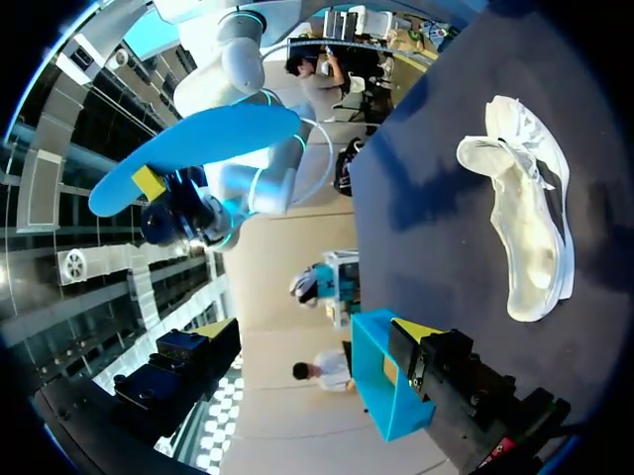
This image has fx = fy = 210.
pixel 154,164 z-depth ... 15.6 cm.
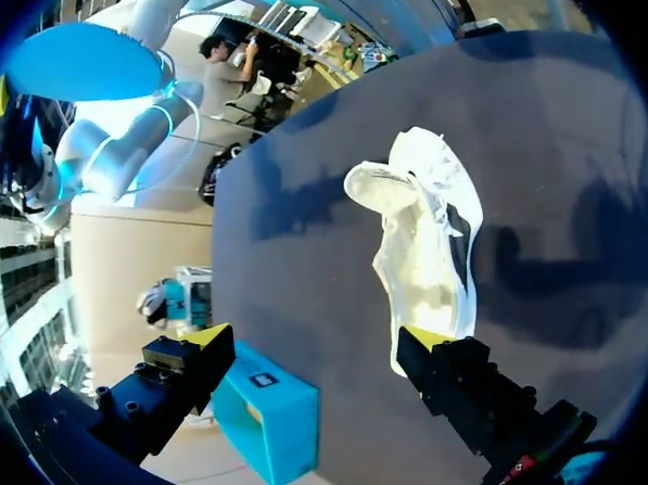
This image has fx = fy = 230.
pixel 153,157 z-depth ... 153.2 cm.
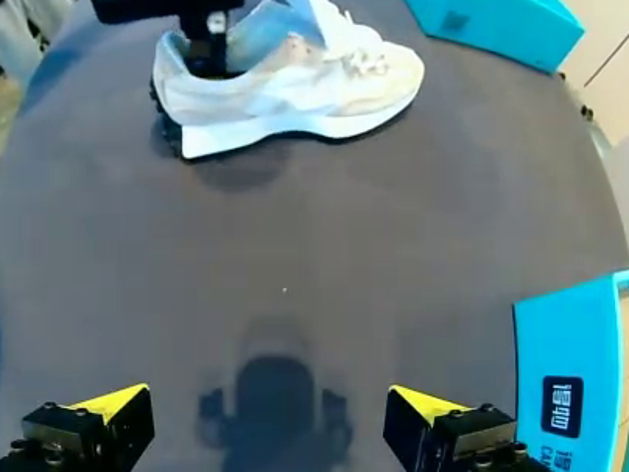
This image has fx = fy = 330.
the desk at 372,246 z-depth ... 30.6 cm.
